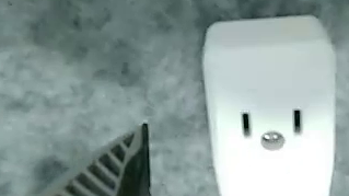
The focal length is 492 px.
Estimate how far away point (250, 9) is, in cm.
13.3
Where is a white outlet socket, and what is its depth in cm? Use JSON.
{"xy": [269, 113], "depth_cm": 11.9}
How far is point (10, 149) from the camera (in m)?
0.152
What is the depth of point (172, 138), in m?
0.148
